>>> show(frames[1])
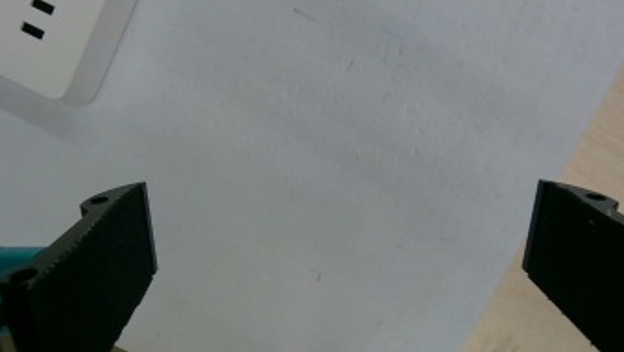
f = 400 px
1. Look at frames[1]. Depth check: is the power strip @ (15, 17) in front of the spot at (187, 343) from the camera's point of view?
Yes.
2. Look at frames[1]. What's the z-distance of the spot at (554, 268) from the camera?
9.2 cm.
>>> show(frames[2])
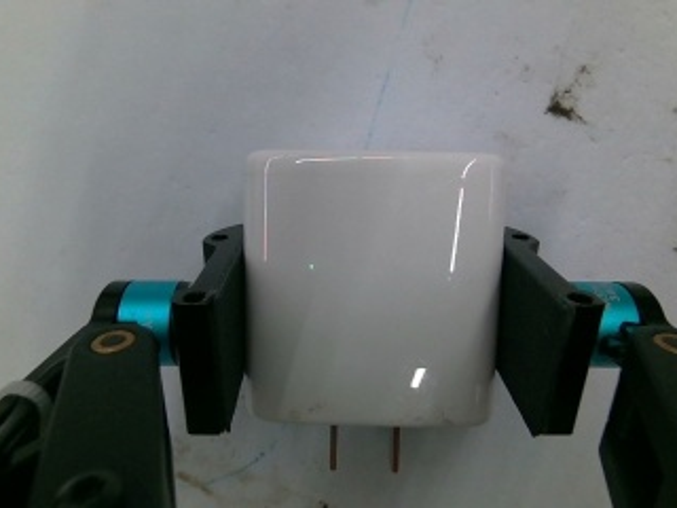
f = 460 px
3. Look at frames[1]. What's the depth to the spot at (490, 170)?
24.8 cm.
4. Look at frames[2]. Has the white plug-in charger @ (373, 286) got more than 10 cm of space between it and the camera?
No.
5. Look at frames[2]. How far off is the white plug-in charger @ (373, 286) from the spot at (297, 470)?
6.6 cm.
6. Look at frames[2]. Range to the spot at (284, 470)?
11.4 cm.
